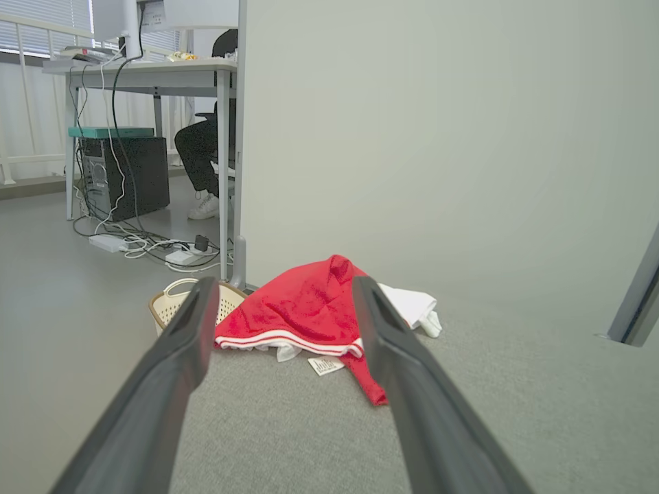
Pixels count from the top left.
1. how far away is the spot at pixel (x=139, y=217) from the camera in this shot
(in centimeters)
168.4 cm or so.
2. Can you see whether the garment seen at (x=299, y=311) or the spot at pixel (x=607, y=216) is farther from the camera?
It would be the spot at pixel (x=607, y=216).
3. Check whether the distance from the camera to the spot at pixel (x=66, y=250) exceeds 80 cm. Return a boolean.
true
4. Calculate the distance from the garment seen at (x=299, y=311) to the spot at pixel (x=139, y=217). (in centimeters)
It comes to 164.6 cm.
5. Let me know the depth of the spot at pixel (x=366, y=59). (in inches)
Close to 31.7 in.
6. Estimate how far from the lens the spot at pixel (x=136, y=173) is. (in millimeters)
1574 mm.
